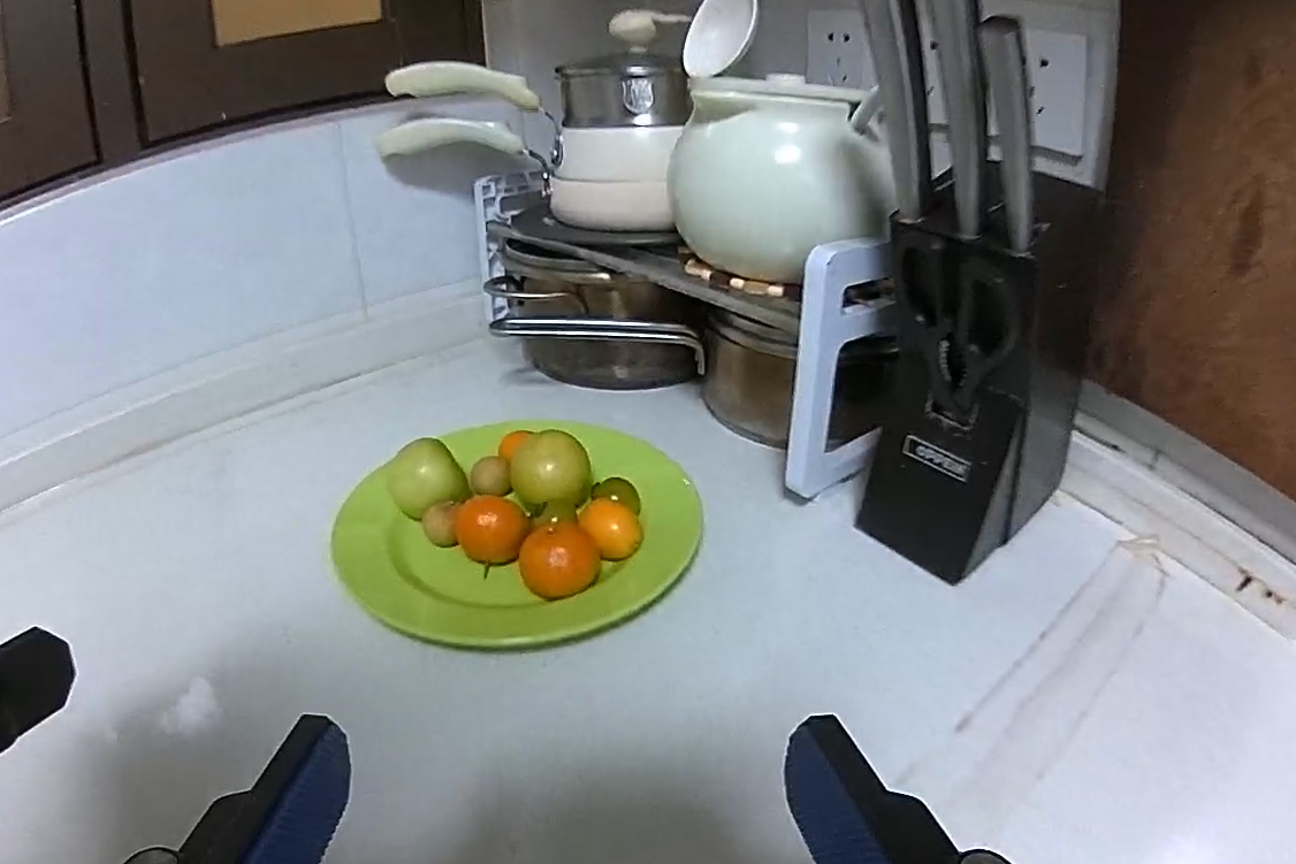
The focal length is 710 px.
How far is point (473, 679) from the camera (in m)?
0.34
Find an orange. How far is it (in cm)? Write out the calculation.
Position in the image: (559, 559)
Endpoints: (521, 567), (599, 553)
Size in pixels = sqrt((599 - 521)^2 + (567 - 553)^2) = 79 px
Real size: about 4.1 cm
Depth = focal length * real size / size in pixels = 710 * 4.1 / 79 = 36.8 cm
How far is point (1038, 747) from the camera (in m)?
0.27
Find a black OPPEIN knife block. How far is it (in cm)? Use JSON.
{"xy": [950, 491], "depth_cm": 35.7}
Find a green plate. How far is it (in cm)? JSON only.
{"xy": [426, 590], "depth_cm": 38.4}
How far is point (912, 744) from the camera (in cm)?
28.7
